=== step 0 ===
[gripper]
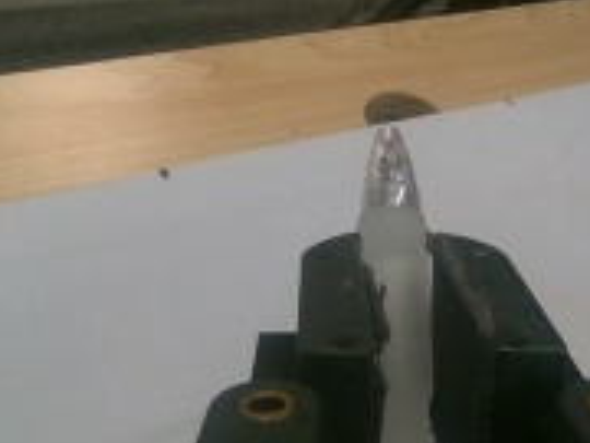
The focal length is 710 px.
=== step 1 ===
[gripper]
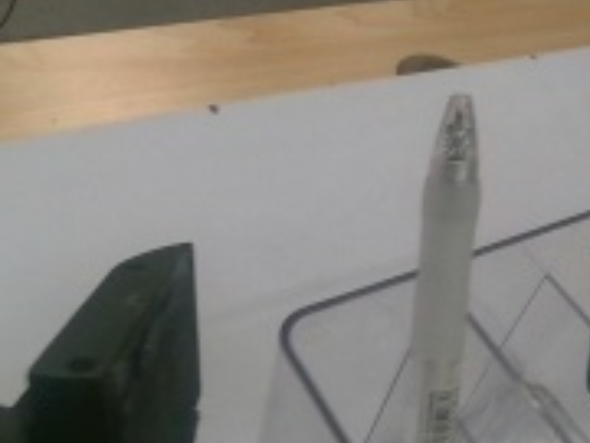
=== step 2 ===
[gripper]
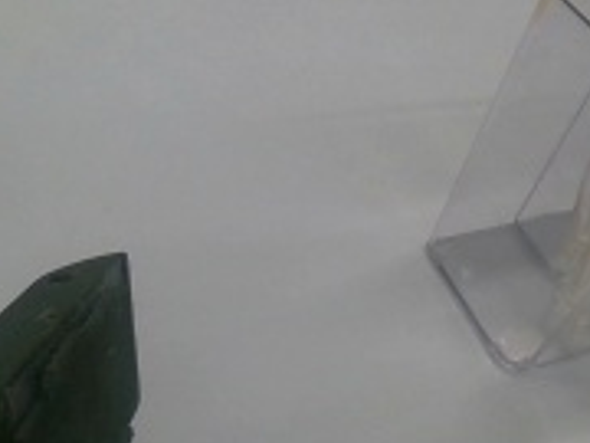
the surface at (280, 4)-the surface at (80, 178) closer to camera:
the surface at (80, 178)
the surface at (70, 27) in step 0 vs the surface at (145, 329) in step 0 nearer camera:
the surface at (145, 329) in step 0
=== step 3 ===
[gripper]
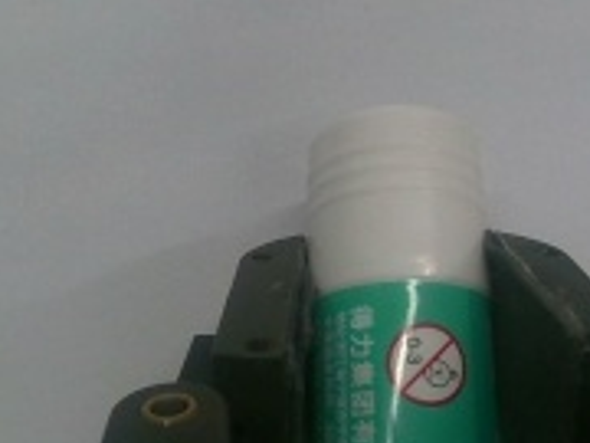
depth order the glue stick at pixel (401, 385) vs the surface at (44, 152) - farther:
the surface at (44, 152)
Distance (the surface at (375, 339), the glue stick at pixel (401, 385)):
0.6 centimeters
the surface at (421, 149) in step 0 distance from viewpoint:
36.0 centimeters
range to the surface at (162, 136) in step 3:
12.7 centimeters
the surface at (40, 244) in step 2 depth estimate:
22.5 centimeters
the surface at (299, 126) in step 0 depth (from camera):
38.4 centimeters
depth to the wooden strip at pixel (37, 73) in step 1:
38.0 centimeters
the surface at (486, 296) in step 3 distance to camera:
9.2 centimeters
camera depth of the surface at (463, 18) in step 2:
37.7 centimeters
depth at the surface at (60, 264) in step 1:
26.9 centimeters
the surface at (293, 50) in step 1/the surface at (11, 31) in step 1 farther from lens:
the surface at (11, 31) in step 1
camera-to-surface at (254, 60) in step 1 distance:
41.6 centimeters
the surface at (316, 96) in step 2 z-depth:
30.5 centimeters
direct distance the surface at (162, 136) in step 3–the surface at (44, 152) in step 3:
2.0 centimeters
